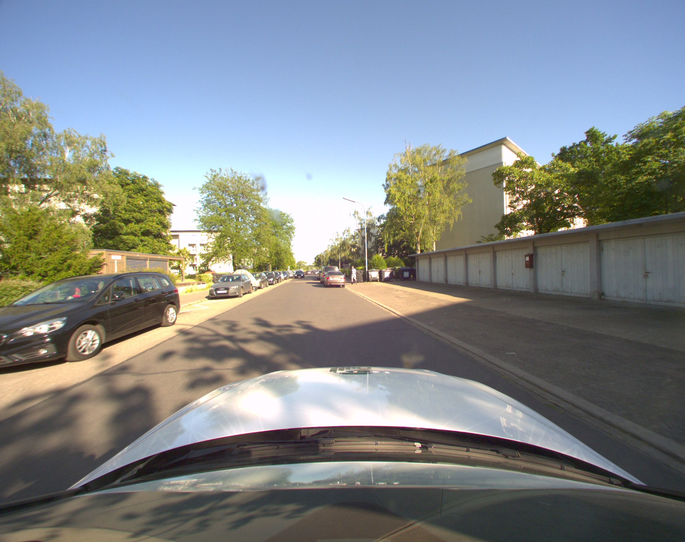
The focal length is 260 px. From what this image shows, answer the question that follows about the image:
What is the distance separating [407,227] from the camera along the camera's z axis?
1308 inches

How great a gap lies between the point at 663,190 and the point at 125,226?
149 ft

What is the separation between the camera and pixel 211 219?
129ft

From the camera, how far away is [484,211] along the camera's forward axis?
107ft

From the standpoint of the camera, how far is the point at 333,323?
749cm

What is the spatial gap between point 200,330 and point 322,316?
3539 millimetres

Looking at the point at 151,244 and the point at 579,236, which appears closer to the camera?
the point at 579,236

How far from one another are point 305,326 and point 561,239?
1182 cm

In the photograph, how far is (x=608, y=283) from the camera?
9.69m

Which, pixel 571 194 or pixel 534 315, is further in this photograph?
pixel 571 194

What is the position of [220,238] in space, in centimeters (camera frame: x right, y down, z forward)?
(-1901, -453, 3830)

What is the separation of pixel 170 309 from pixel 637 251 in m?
15.3

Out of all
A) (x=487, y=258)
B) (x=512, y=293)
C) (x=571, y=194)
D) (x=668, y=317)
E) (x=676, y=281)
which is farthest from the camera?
(x=571, y=194)

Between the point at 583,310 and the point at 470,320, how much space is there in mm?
4212

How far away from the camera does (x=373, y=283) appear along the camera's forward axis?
25304 mm

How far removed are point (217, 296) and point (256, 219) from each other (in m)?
31.4

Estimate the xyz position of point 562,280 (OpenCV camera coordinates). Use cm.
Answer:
(959, 48, 1144)

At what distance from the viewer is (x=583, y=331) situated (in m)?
5.51

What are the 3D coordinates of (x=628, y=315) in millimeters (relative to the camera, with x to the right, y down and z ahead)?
(7943, 1268, 7230)

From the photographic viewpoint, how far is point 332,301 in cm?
1263

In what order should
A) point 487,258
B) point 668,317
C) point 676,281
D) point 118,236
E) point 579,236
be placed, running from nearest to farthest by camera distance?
1. point 668,317
2. point 676,281
3. point 579,236
4. point 487,258
5. point 118,236

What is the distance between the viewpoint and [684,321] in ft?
20.6

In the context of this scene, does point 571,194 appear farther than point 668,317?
Yes
